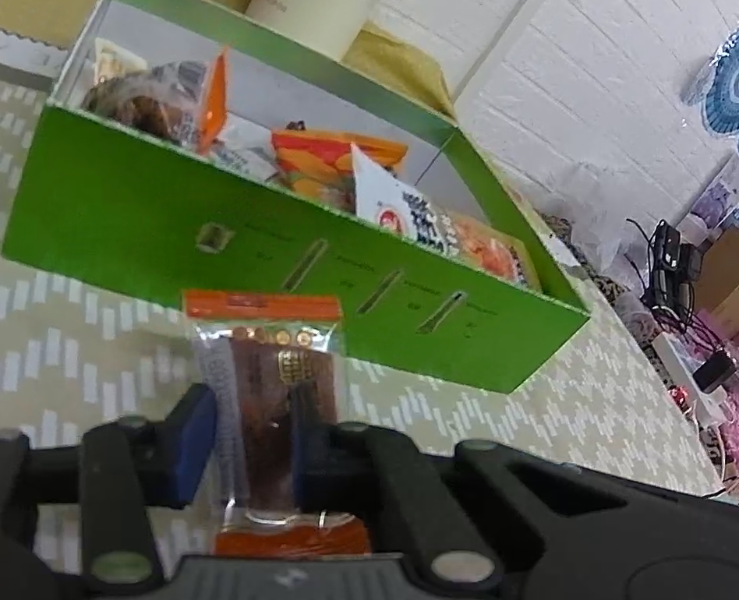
As seen in the photo, which lies farther from the camera: point column 565, row 538 or point column 243, row 505?
(A) point column 243, row 505 (B) point column 565, row 538
A
the depth at point column 11, row 338?
(A) 0.166 m (B) 0.110 m (C) 0.250 m (D) 0.073 m
A
Check whether the distance from the camera to point column 83, row 280 is below 0.091 m.
(A) Yes (B) No
B
Between point column 726, row 285 and point column 130, row 405, how far is it?
(A) 2.798 m (B) 0.913 m (C) 0.522 m (D) 1.598 m
D
